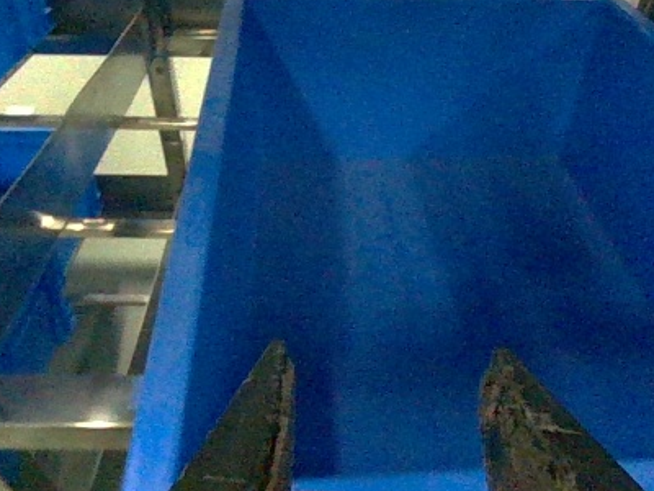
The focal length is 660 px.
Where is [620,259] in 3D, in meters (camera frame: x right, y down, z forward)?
(0.249, 0.012, 0.558)

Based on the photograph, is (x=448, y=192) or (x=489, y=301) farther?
(x=448, y=192)

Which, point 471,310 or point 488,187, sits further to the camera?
point 488,187

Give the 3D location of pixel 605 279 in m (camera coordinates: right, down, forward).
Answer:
(0.228, 0.027, 0.537)

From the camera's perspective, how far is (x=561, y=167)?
2.171 feet

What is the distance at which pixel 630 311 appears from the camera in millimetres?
509

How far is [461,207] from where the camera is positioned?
61.0 centimetres

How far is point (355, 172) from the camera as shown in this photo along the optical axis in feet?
2.132

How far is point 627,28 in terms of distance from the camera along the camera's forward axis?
543 millimetres

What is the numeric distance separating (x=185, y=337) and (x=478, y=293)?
1.052 ft

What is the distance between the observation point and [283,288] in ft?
1.715

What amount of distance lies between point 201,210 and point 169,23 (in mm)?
809

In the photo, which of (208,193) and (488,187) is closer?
(208,193)

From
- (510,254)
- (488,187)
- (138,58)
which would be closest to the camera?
(510,254)

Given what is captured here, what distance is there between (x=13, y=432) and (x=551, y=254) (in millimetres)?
434

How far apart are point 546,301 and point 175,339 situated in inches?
13.76

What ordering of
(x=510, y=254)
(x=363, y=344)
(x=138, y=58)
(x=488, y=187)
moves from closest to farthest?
(x=363, y=344), (x=510, y=254), (x=488, y=187), (x=138, y=58)

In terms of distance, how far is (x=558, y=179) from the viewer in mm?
646

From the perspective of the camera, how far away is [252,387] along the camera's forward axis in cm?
8.7

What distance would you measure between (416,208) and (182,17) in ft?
2.028

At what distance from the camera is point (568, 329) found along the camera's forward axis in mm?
495

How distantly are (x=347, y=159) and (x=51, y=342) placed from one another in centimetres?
58.3

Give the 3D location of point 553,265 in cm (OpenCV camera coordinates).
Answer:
(18.9, 1.7, 54.9)
